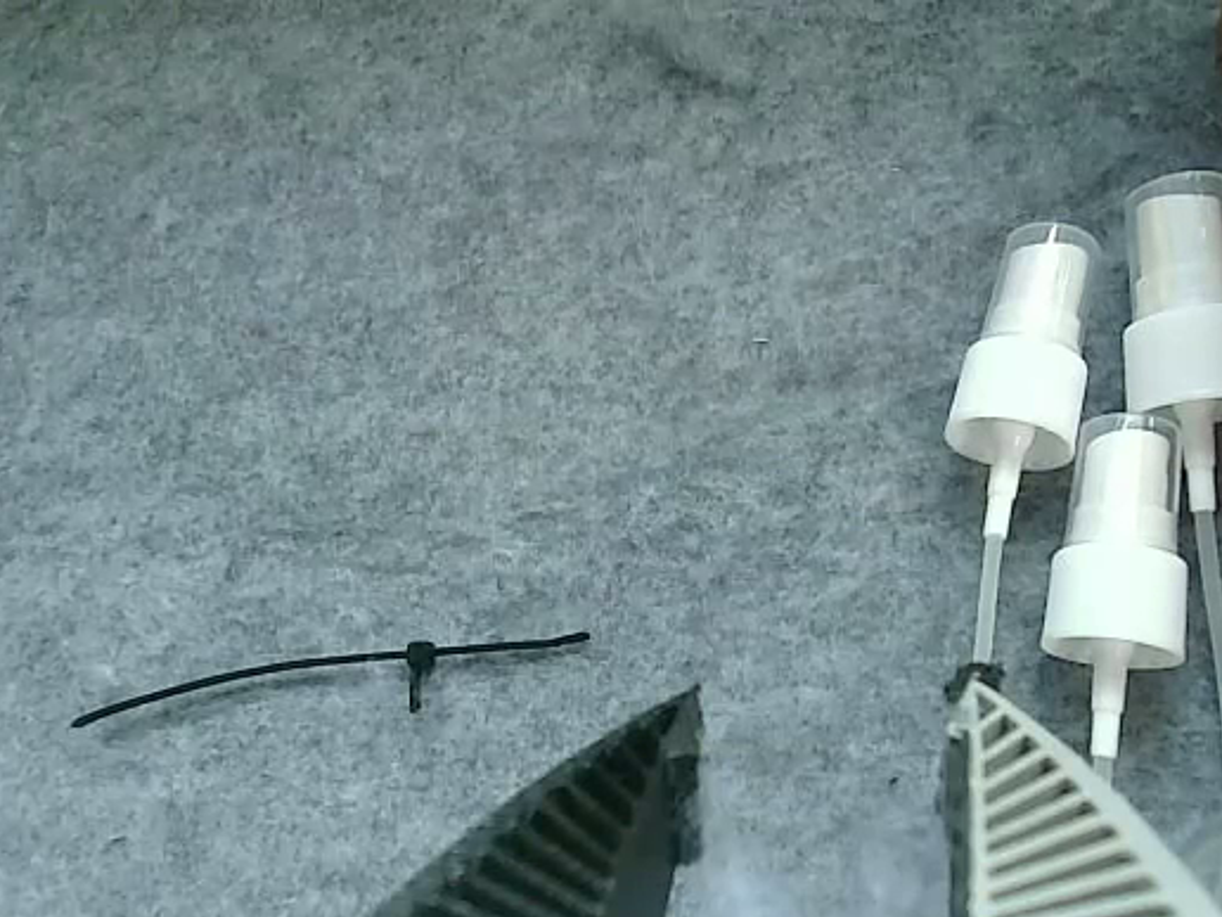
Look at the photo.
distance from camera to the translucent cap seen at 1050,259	19.2 centimeters
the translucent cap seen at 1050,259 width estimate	1.5 centimeters
